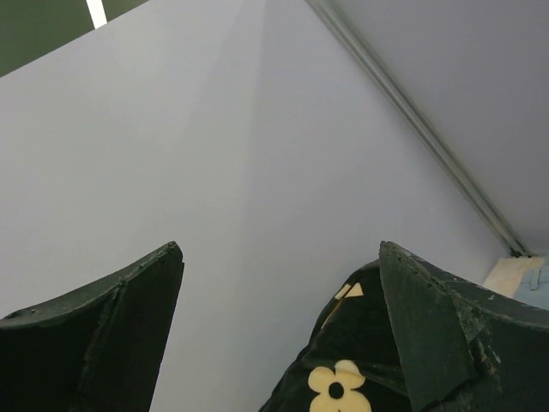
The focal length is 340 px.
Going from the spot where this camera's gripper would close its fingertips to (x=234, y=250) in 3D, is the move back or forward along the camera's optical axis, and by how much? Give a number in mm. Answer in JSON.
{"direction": "forward", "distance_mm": 486}

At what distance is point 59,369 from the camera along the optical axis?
0.219 ft

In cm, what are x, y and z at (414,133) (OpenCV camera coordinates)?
(32.5, -17.5, 79.9)

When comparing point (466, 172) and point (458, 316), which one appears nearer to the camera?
point (458, 316)

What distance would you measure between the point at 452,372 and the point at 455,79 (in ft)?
2.374

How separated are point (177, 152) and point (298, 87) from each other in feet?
0.975

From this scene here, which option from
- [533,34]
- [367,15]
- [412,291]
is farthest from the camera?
[367,15]

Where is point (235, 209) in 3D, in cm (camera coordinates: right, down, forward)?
(-8.4, 0.6, 64.8)

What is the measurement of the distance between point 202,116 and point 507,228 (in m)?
0.754

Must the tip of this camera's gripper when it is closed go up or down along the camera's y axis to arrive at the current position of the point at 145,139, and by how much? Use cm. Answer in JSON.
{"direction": "up", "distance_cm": 14.3}

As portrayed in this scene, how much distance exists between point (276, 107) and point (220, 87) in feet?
0.403

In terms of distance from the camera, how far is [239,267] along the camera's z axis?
633 mm

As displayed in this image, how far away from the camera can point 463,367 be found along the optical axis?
79 mm

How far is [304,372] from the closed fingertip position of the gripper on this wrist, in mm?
449

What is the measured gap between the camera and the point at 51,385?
66 mm

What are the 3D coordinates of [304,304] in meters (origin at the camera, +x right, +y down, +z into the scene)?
(0.051, 0.192, 0.659)

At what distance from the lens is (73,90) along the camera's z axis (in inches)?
23.35

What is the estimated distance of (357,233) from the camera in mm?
717

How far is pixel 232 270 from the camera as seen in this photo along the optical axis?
0.628 metres

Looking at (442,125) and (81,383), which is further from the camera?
(442,125)

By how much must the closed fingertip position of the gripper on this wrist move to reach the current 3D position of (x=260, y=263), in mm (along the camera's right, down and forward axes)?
(-36, 91, 497)

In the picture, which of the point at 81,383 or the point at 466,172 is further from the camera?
the point at 466,172

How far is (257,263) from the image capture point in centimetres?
64.5

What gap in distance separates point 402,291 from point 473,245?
80.6cm

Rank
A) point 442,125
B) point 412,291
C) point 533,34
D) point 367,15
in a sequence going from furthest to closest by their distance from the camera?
point 442,125 → point 367,15 → point 533,34 → point 412,291

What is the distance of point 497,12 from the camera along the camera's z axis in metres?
0.543

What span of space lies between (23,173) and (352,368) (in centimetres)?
60.5
